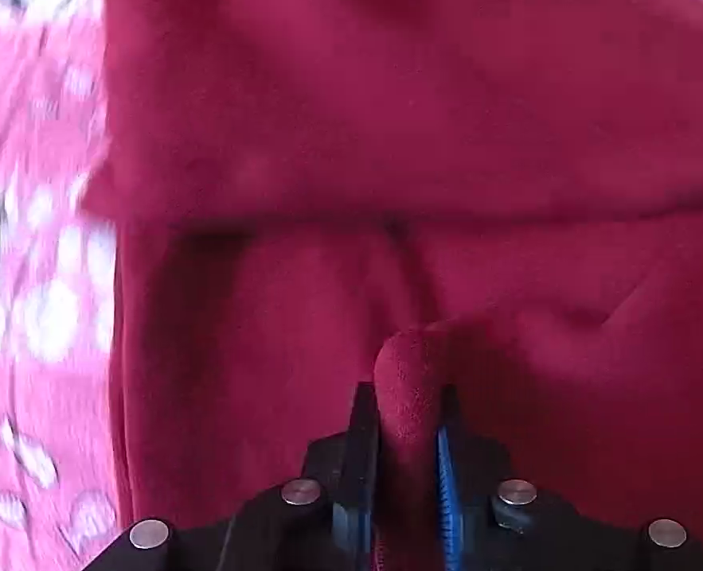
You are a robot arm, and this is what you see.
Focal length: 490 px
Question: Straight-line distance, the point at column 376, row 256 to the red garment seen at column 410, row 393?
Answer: Just about 5.6 centimeters.

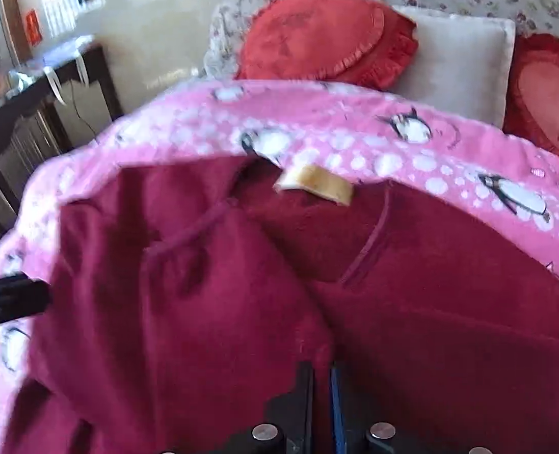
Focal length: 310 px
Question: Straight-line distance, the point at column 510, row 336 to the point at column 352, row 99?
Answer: Just about 26.7 centimeters.

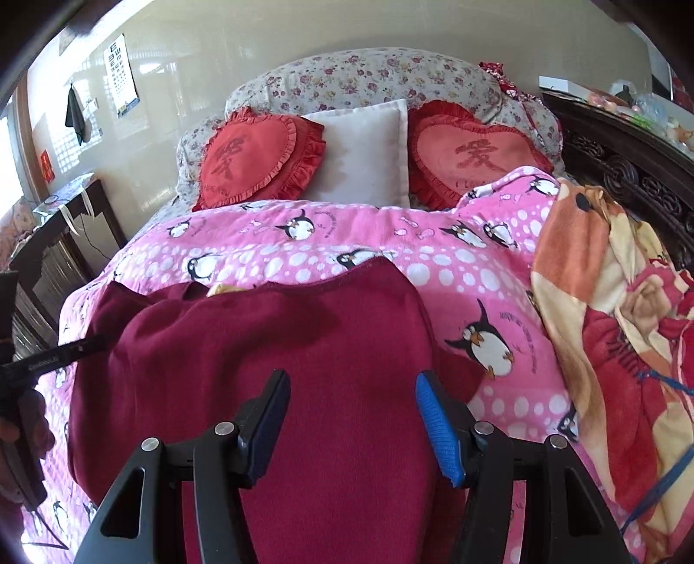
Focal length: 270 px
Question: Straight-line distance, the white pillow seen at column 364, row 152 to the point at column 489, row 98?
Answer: Just about 46.9 centimeters.

